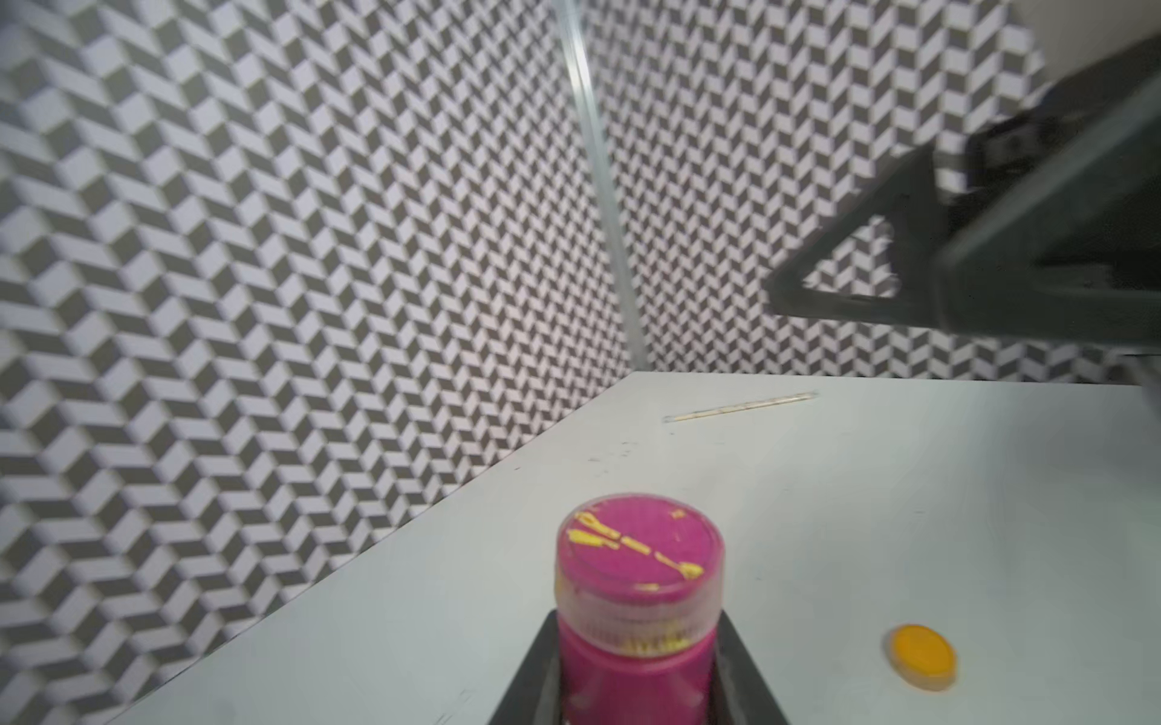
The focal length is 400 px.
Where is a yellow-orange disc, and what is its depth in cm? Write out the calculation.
Position in the image: (921, 655)
Edges: (902, 676), (941, 637)
Size in pixels = √((941 - 902)² + (676 - 637)²) = 55 px
Real size ≈ 3.3 cm
Distance = focal length · real size / size in pixels = 400 · 3.3 / 55 = 24.0 cm
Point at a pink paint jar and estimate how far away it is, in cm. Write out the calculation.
Position in the image: (638, 547)
Edges: (557, 609), (721, 609)
Size in pixels = 721 - 557 = 164 px
Real size ≈ 3.0 cm
Distance = focal length · real size / size in pixels = 400 · 3.0 / 164 = 7.3 cm
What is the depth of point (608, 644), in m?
0.07
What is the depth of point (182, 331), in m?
0.38
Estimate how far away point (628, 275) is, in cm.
80.1
